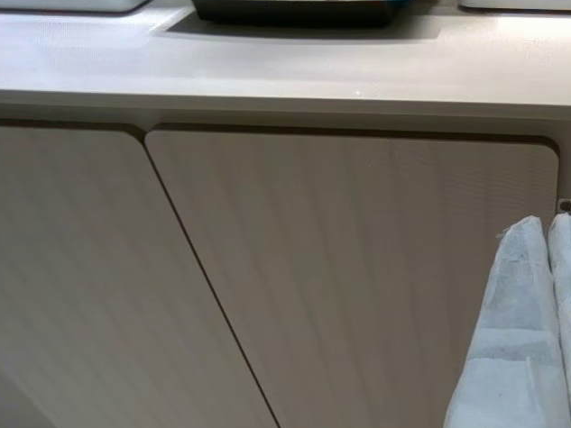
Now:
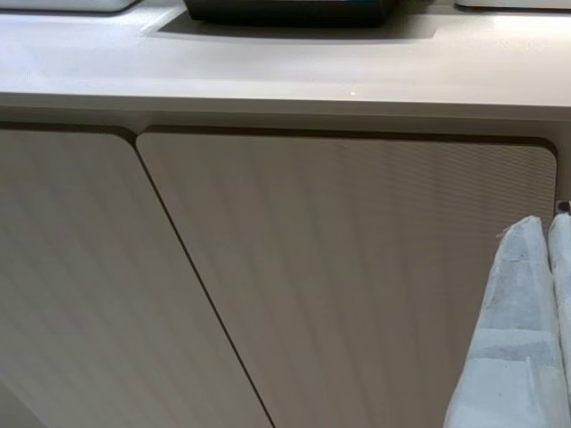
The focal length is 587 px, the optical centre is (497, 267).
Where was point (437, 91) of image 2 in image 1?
[442, 90]
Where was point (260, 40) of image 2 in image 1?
[267, 40]
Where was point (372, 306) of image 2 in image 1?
[376, 303]
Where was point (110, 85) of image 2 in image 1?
[120, 83]
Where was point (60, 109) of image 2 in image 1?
[71, 107]
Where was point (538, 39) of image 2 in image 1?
[540, 39]
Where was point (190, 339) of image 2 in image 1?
[196, 335]
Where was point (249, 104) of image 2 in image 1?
[256, 102]
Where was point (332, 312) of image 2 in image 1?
[336, 309]
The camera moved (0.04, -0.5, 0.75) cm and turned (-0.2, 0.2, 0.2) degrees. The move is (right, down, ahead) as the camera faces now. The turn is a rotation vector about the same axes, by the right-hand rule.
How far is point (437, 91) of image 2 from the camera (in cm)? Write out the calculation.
Same point in image 1: (442, 90)
Lens distortion: small
Corrected for the turn = (442, 90) rotated by (0.2, -0.2, -0.2) degrees = (439, 88)
Parallax in y = 88 - 91 = -3 px, too small to triangulate
Depth by eye ≈ 51.6 cm
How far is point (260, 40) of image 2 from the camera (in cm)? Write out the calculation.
Same point in image 1: (267, 40)
Lens distortion: small
Corrected for the turn = (267, 40) rotated by (0.2, -0.2, -0.2) degrees = (264, 38)
Parallax in x = 264 - 260 = 4 px, too small to triangulate
Depth by eye ≈ 60.6 cm
